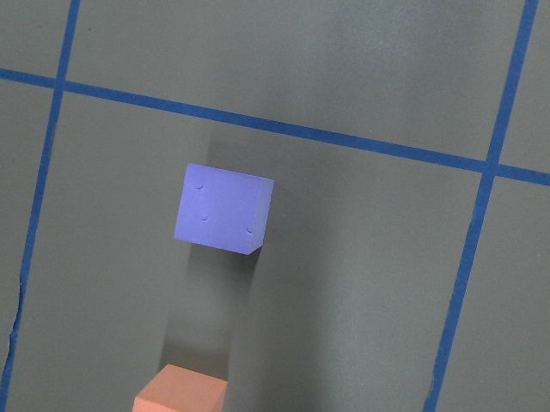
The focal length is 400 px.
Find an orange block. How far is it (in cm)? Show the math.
Location: (180, 390)
Edge pixels: (143, 388), (226, 388)
Size in pixels = 226 - 143 = 83 px
Physical size ≈ 7.1 cm
Distance from the camera = focal length × physical size / size in pixels = 400 × 7.1 / 83 = 34.2 cm
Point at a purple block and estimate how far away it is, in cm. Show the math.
Location: (224, 206)
Edge pixels: (216, 247), (231, 172)
Size in pixels = √((231 - 216)² + (247 - 172)²) = 76 px
Physical size ≈ 5.8 cm
Distance from the camera = focal length × physical size / size in pixels = 400 × 5.8 / 76 = 30.5 cm
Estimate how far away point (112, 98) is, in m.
0.375
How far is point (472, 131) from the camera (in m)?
0.329
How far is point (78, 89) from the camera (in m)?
0.380
